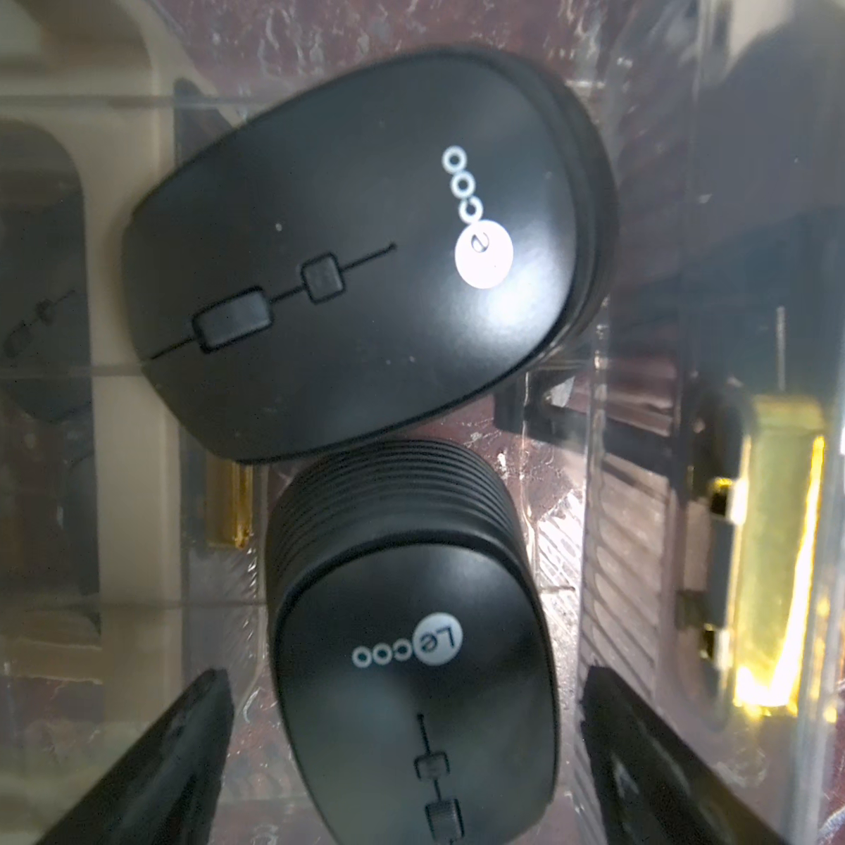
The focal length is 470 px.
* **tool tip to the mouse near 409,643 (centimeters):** 1
